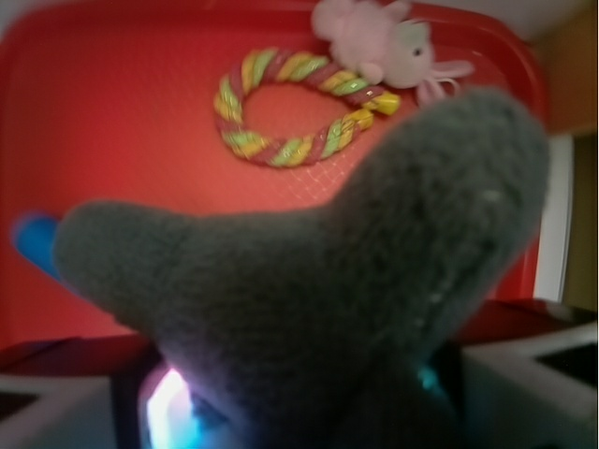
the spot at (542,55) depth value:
0.184 metres
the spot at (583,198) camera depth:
0.200 metres
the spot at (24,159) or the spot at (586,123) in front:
The spot at (586,123)
